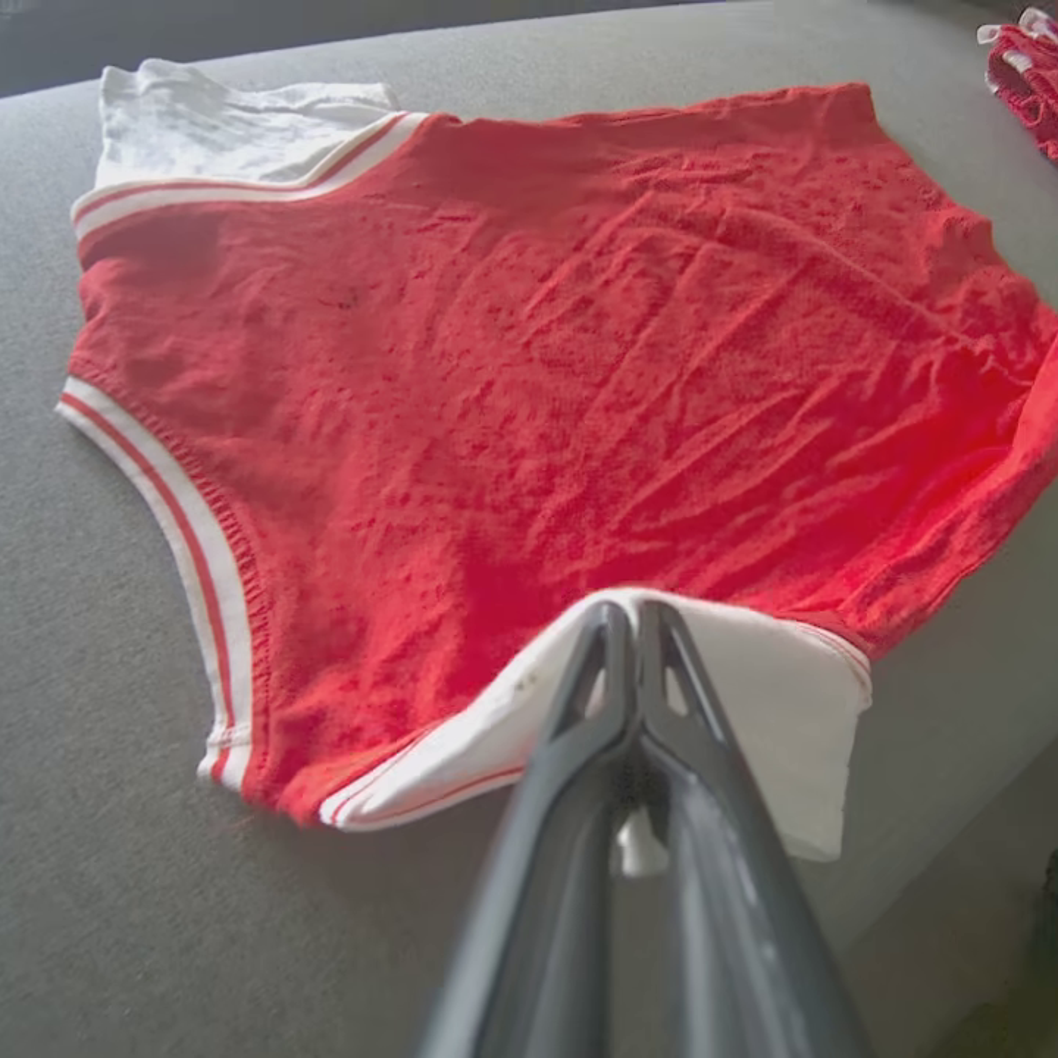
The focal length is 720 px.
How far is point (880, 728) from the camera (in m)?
0.274
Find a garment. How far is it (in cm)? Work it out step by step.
Position in the image: (510, 369)
Edge pixels: (76, 423), (1044, 483)
Span in pixels = √((1044 - 76)² + (483 - 423)²) = 970 px
True span ≈ 34.4 cm
Depth = focal length × true span / span in pixels = 720 × 34.4 / 970 = 25.5 cm
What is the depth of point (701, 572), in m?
0.261
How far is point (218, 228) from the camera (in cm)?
27.3
